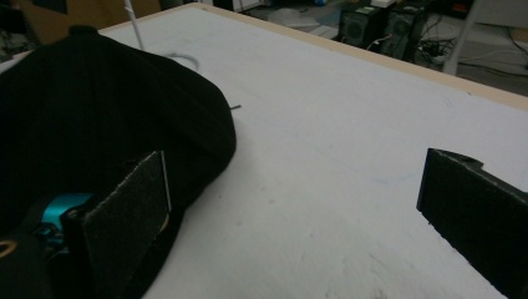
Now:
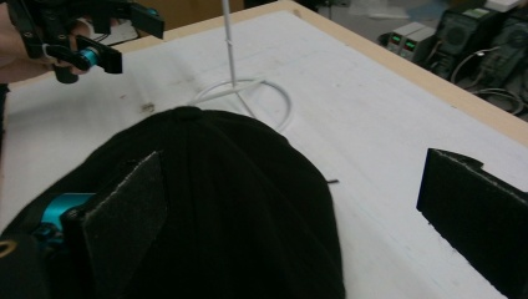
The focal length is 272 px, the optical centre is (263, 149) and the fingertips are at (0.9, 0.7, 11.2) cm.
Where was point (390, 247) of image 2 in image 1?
[283, 136]
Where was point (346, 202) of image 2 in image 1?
[247, 117]
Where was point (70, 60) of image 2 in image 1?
out of view
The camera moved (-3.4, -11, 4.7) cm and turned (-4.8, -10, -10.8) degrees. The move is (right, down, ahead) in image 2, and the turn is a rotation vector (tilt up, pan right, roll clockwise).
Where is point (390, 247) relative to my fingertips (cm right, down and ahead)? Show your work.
Same point in image 1: (283, 136)
Lens distortion: small
With the camera's turn undone = (283, 136) rotated by (4.8, 10, 10.8) degrees = (336, 121)
Parallax in y = 121 - 247 = -126 px
Pixels from centre = 121 - 149 = -28 px
Depth = (focal length · move down - pixels from centre · move ahead) / parallax = (272 · (-11) - (-28) · 4.7) / (-126) = (-2992 - (-131.6)) / (-126) = -2860.4 / (-126) = 22.7 cm
Right of the camera ≈ 10.7 cm
Down from the camera ≈ 8.3 cm
From the fingertips = (right, down, depth) - fingertips = (10.7, 8.3, 22.7) - (0.9, 0.7, 11.2) = (9.8, 7.6, 11.5) cm
Between the fingers? no
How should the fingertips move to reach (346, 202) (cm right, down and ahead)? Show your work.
Same point in image 1: (247, 117)
Lens distortion: small
With the camera's turn undone = (247, 117) rotated by (4.8, 10, 10.8) degrees = (303, 95)
Parallax in y = 95 - 202 = -107 px
Pixels from centre = 95 - 149 = -54 px
Depth = (focal length · move down - pixels from centre · move ahead) / parallax = (272 · (-11) - (-54) · 4.7) / (-107) = (-2992 - (-253.8)) / (-107) = -2738.2 / (-107) = 25.6 cm
Right of the camera = (x - centre x) · depth / focal length = (346 - 263) · 25.6 / 272 = 7.8 cm
Down from the camera = (y - centre y) · depth / focal length = (202 - 149) · 25.6 / 272 = 5.0 cm
From the fingertips = (right, down, depth) - fingertips = (7.8, 5.0, 25.6) - (0.9, 0.7, 11.2) = (6.9, 4.3, 14.4) cm
Between the fingers? no
